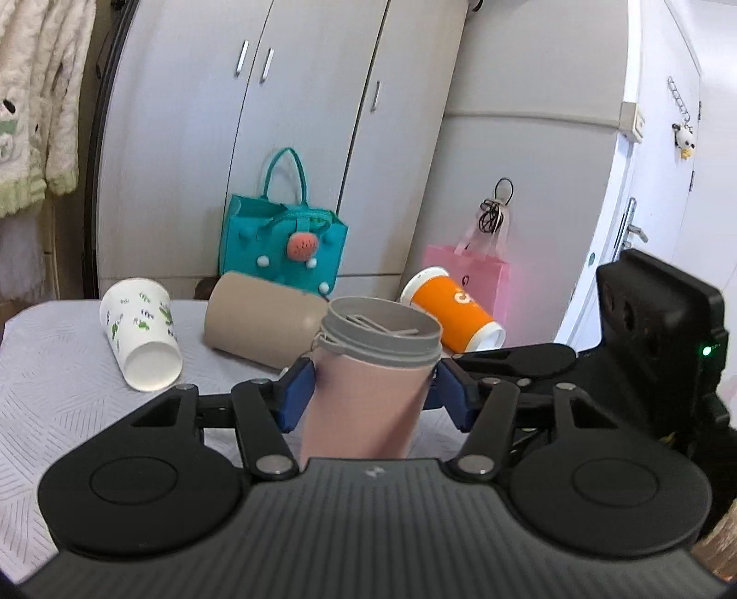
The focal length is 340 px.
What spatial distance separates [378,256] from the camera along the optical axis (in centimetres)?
124.8

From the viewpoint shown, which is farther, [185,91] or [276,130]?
[276,130]

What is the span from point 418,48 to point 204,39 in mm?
696

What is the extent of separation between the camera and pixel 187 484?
0.159ft

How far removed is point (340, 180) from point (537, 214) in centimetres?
59.4

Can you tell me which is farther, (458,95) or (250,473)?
(458,95)

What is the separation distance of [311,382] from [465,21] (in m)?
1.452

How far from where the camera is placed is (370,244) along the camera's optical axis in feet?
3.928

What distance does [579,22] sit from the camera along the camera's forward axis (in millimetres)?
655

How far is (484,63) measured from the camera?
996 mm

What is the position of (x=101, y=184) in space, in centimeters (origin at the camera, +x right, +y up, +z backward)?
(-66.2, 24.3, -61.8)

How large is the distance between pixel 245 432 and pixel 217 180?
87.8 cm

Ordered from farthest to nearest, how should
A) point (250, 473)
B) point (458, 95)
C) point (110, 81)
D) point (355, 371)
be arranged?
1. point (458, 95)
2. point (110, 81)
3. point (355, 371)
4. point (250, 473)

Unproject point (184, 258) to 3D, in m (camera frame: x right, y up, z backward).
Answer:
(-0.506, 0.068, -0.831)

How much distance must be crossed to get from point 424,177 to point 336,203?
370 mm

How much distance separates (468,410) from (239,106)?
0.900 meters

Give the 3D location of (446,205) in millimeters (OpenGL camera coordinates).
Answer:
(265, 280, -1192)

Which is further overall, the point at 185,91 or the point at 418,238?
the point at 418,238

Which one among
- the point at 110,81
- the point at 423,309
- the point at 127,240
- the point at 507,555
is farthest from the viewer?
the point at 127,240

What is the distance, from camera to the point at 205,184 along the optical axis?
2.592 feet

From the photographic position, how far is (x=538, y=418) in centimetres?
9.1

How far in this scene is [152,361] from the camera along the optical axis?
0.222 m

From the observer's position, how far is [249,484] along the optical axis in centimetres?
5.5
